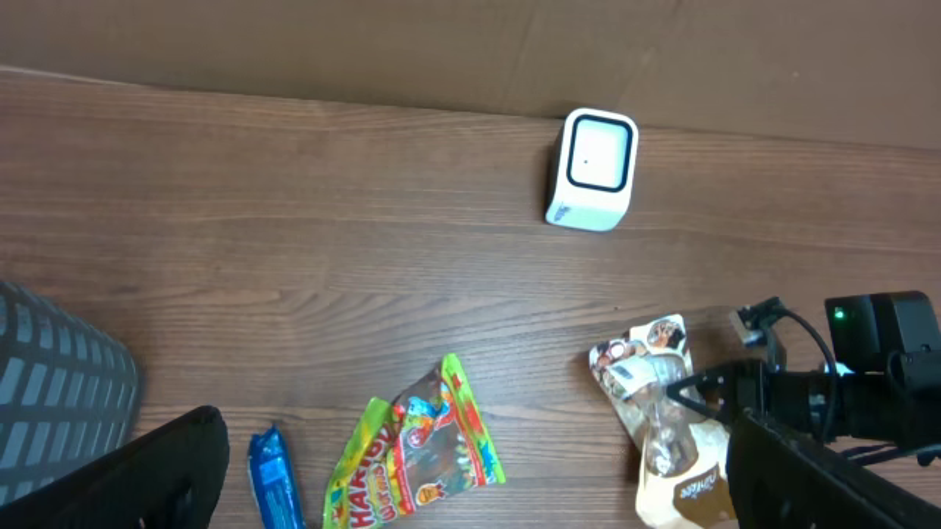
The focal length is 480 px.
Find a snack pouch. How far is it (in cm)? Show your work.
Location: (419, 454)
Edges: (336, 468), (480, 417)
Apparent size = √((480 − 336)² + (468 − 417)²) = 153 px
True size ≈ 14.9 cm
Distance = focal length × true size / apparent size = 480 × 14.9 / 153 = 46.7 cm
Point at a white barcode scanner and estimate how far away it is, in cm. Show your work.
Location: (596, 146)
Edges: (584, 228), (601, 110)
Apparent size = √((601 − 584)² + (228 − 110)²) = 119 px
True size ≈ 13.8 cm
Distance = focal length × true size / apparent size = 480 × 13.8 / 119 = 55.7 cm
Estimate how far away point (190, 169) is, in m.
0.554
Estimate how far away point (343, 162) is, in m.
0.585
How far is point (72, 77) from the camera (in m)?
0.570
